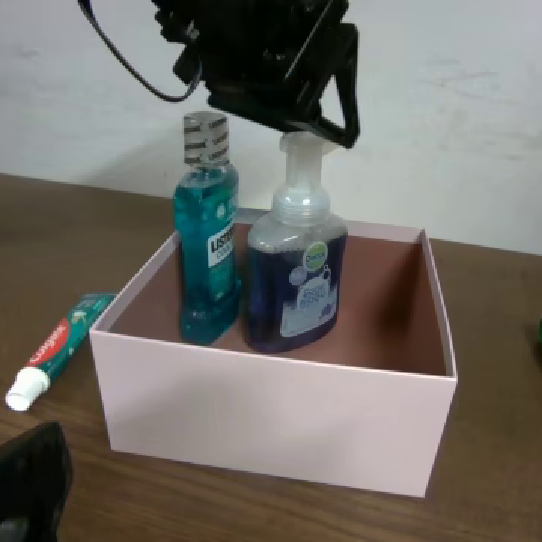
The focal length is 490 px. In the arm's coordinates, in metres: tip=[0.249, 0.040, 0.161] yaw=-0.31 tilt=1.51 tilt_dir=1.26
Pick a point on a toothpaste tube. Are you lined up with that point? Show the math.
Toothpaste tube: pixel (42, 369)
Spot straight below the gripper: below the image
Error right in the image ≈ -0.171 m
Error up in the image ≈ 0.193 m
Image right, in the arm's axes = (cos(yaw), sin(yaw)) = (cos(-0.31), sin(-0.31)) = (0.952, -0.305)
Image up, in the arm's axes = (-sin(yaw), cos(yaw)) = (0.305, 0.952)
Move = error right · image right + error up · image up = -0.171 · (0.952, -0.305) + 0.193 · (0.305, 0.952) = (-0.104, 0.236) m
New position = tip + move = (0.249, 0.040) + (-0.104, 0.236) = (0.145, 0.276) m
Distance to move = √((-0.104)² + 0.236²) = 0.258 m
Lined up (within 0.02 m)? 0.258 ≥ 0.02, so no
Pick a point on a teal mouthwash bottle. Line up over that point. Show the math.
Teal mouthwash bottle: pixel (207, 193)
Spot straight below the gripper: below the image
Error right in the image ≈ -0.065 m
Error up in the image ≈ 0.250 m
Image right, in the arm's axes = (cos(yaw), sin(yaw)) = (cos(-0.31), sin(-0.31)) = (0.952, -0.305)
Image up, in the arm's axes = (-sin(yaw), cos(yaw)) = (0.305, 0.952)
Move = error right · image right + error up · image up = -0.065 · (0.952, -0.305) + 0.250 · (0.305, 0.952) = (0.014, 0.258) m
New position = tip + move = (0.249, 0.040) + (0.014, 0.258) = (0.263, 0.298) m
Distance to move = √(0.014² + 0.258²) = 0.258 m
Lined up already (within 0.02 m)? 0.258 ≥ 0.02, so no
